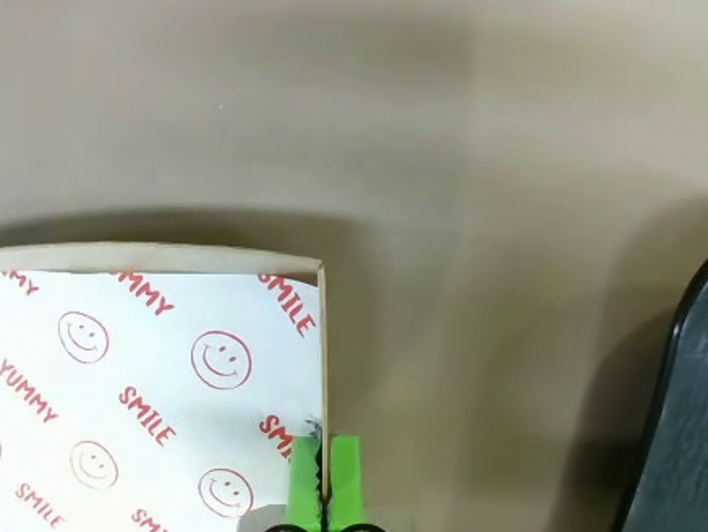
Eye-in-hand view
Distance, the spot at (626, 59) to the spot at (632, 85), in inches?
0.3 in
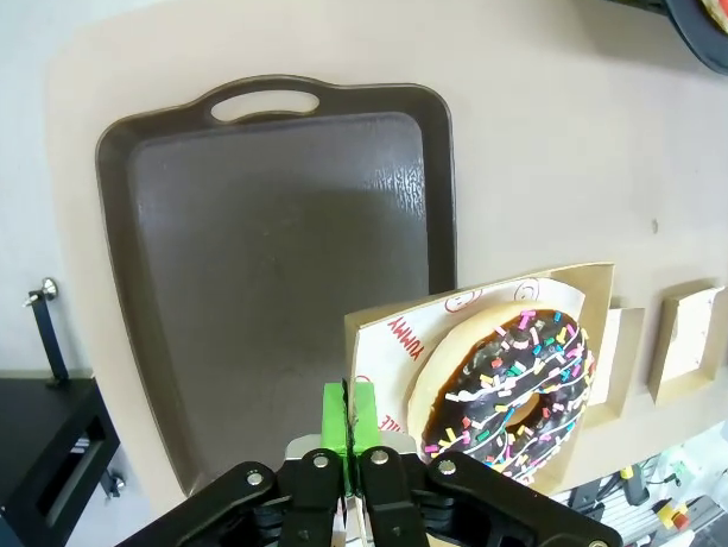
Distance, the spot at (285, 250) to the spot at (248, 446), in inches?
8.2 in
